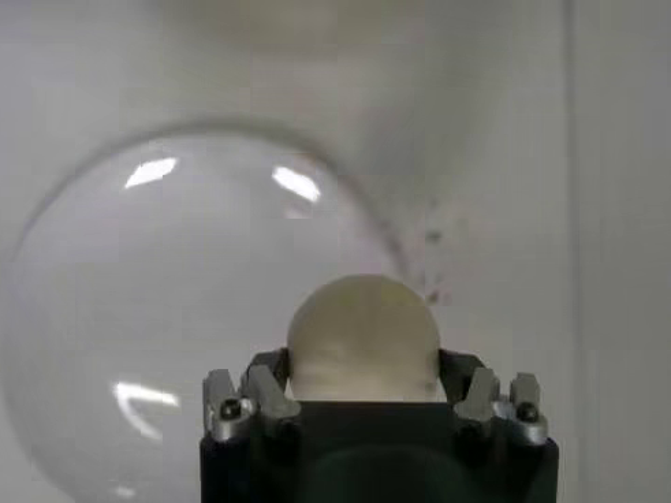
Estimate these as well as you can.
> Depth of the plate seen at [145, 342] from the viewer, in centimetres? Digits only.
37.1
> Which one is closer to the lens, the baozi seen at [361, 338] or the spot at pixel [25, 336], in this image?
baozi seen at [361, 338]
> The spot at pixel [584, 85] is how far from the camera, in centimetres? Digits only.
45.6
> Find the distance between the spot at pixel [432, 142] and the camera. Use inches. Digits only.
16.7
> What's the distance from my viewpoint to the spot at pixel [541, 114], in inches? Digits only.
17.6
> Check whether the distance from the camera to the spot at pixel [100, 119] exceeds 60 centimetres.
No.
